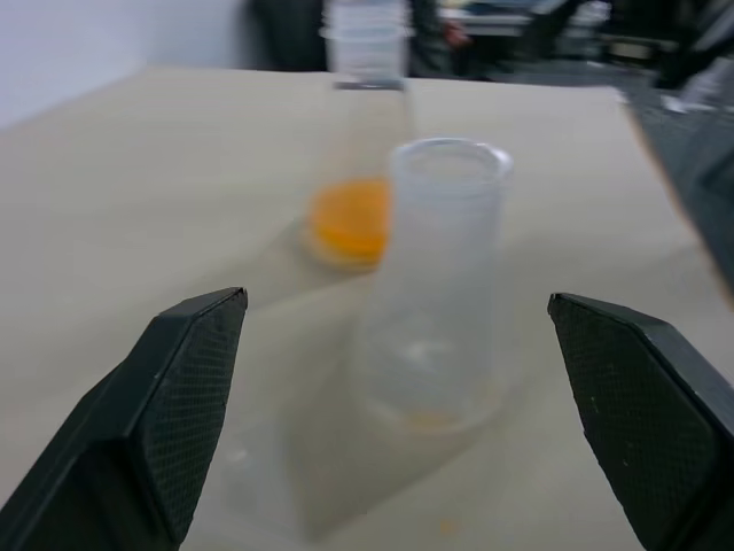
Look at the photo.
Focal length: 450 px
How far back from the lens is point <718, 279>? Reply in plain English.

The picture puts point <718, 279> at a depth of 308mm.

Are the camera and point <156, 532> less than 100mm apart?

yes

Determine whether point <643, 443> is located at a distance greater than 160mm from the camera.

no

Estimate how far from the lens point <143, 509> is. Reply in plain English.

Seen from the camera, point <143, 509> lies at a depth of 61mm.

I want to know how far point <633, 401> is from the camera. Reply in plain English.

From the lens, point <633, 401> is about 71mm away.

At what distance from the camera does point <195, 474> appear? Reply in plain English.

The estimated depth of point <195, 474> from the camera is 71mm.

